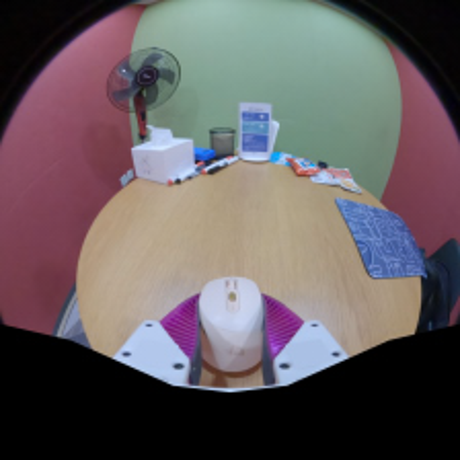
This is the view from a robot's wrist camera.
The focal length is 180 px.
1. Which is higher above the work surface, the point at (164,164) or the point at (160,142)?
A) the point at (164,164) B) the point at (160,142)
B)
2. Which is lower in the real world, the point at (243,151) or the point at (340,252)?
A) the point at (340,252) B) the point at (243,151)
A)
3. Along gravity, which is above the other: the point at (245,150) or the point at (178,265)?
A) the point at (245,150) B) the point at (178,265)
A)
